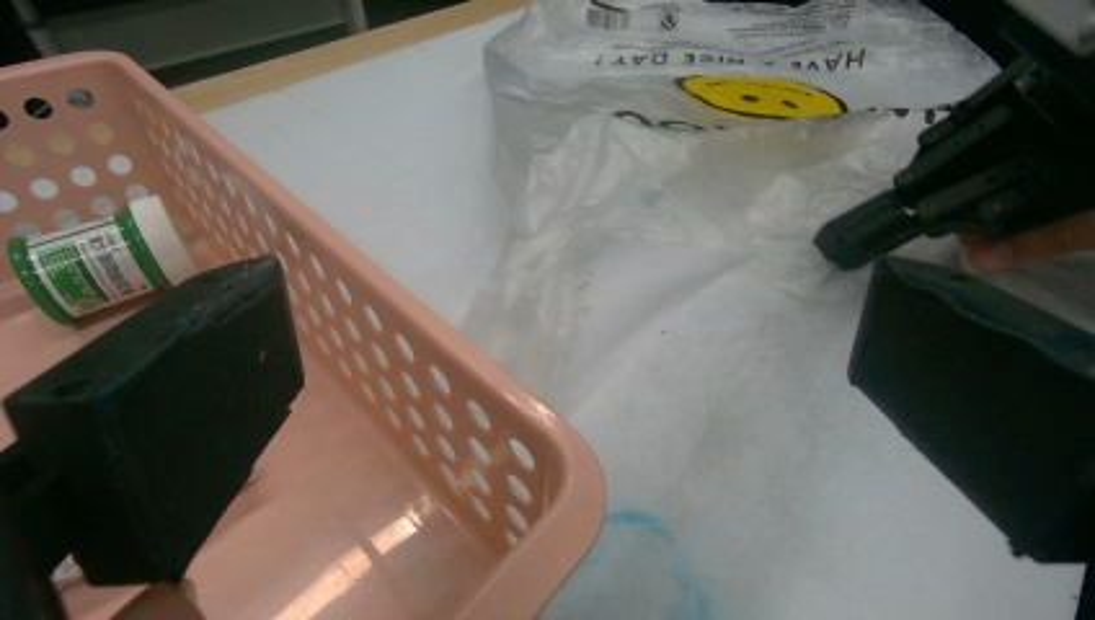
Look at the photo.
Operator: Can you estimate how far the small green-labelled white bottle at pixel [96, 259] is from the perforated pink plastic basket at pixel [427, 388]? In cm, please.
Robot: About 17 centimetres.
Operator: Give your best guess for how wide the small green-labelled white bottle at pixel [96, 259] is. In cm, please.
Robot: About 3 centimetres.
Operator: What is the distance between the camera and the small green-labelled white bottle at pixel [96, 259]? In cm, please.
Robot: About 22 centimetres.
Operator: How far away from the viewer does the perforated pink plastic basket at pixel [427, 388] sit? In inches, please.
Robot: About 6 inches.
